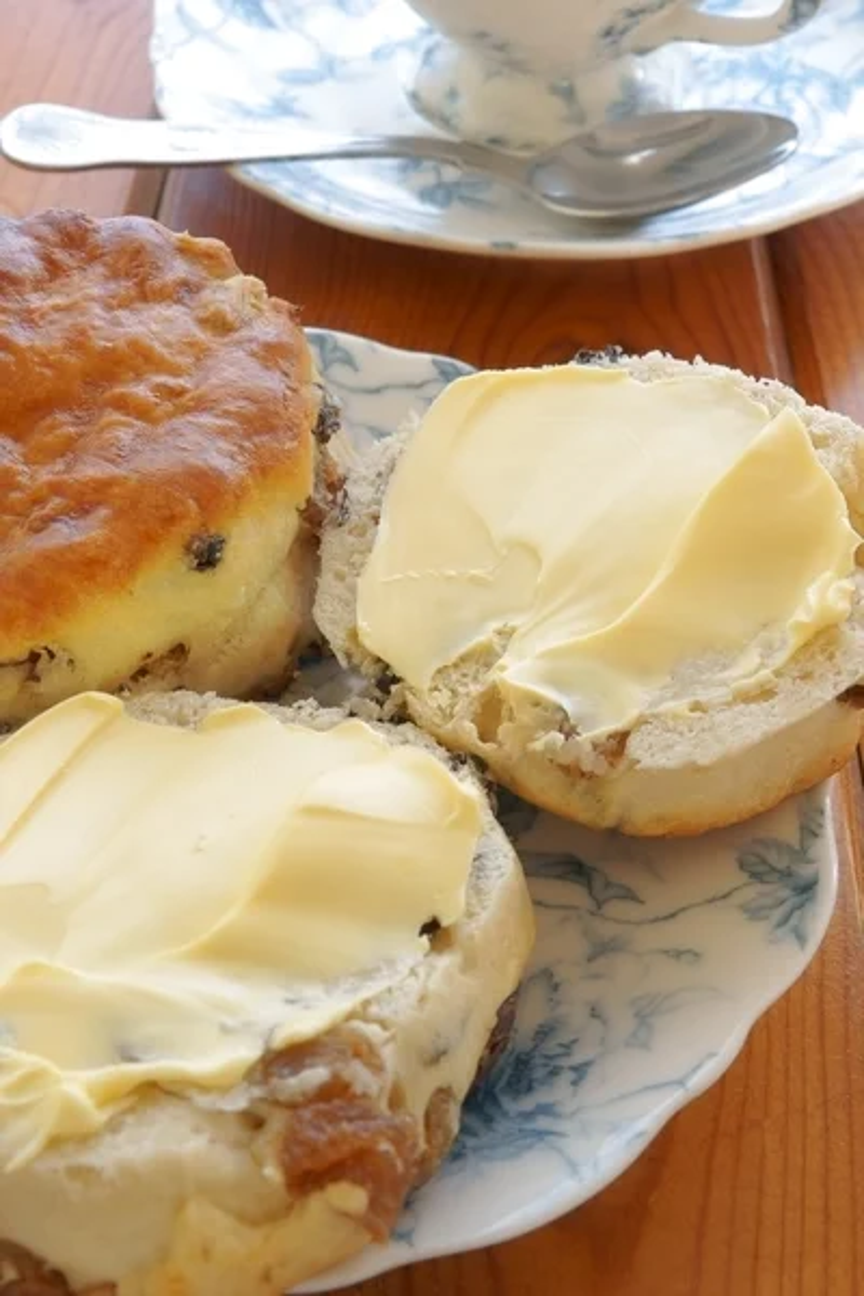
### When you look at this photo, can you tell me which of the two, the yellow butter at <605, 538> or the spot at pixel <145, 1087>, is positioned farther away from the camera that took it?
the yellow butter at <605, 538>

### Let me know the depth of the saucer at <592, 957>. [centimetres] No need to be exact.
32 cm

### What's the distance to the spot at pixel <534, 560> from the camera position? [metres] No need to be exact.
0.33 m

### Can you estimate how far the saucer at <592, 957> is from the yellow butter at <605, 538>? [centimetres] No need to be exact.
6 cm

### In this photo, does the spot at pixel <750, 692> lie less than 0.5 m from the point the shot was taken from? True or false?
true

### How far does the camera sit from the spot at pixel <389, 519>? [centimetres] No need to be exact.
34 cm

